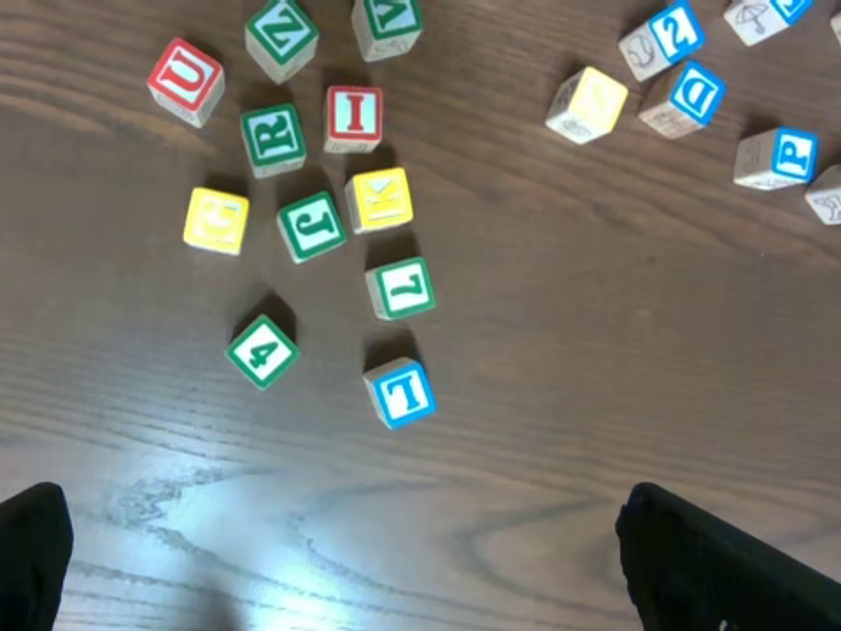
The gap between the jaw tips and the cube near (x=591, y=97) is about 33cm.
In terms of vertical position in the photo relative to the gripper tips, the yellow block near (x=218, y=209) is further up.
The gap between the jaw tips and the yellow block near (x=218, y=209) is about 24cm.
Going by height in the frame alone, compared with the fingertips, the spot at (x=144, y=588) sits lower.
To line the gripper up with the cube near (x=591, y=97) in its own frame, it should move 15cm right and 4cm up.
